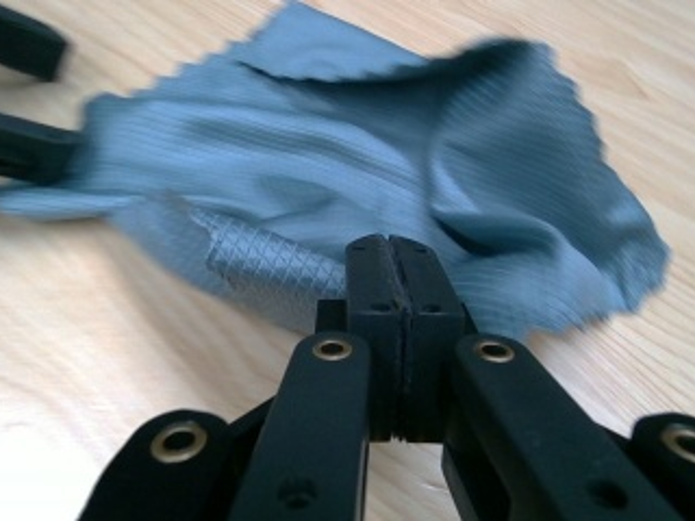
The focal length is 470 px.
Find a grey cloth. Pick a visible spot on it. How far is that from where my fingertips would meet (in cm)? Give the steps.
Where the fingertips would meet: at (383, 296), depth: about 11.2 cm
Grey cloth: at (318, 140), depth: about 19.4 cm
Forward = object depth - fingertip depth = 19.4 - 11.2 = 8.2 cm
Right of the fingertips: about -2.0 cm
Down from the fingertips: about -5.8 cm
Distance = sqrt(forward^2 + right^2 + down^2) = sqrt(8.2^2 + (-2.0)^2 + (-5.8)^2) = 10.2 cm
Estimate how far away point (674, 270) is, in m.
0.184
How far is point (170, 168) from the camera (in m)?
0.191
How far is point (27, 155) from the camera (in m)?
0.170
